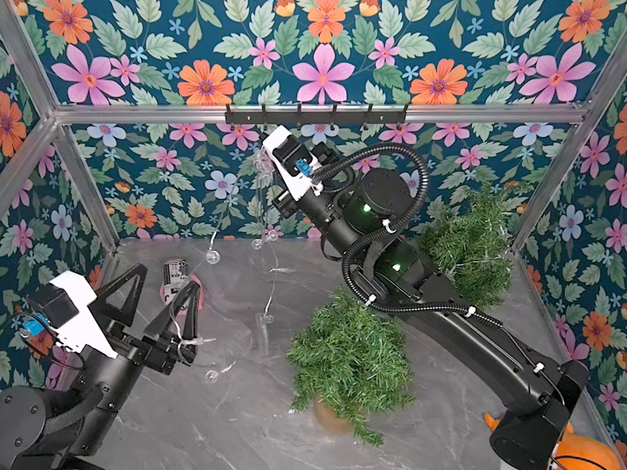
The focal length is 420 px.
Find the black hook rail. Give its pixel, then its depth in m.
(263, 118), 0.933 m
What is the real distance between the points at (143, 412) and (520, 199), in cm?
109.9
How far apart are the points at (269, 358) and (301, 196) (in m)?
0.540
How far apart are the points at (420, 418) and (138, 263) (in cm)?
83.4
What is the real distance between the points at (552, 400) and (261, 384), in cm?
61.6
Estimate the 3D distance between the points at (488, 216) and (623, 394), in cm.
52.2
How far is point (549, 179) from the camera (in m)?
1.072
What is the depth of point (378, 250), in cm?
48.5
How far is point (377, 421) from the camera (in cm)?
89.2
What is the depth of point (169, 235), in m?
1.250
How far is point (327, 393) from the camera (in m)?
0.672
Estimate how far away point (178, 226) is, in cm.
122.6
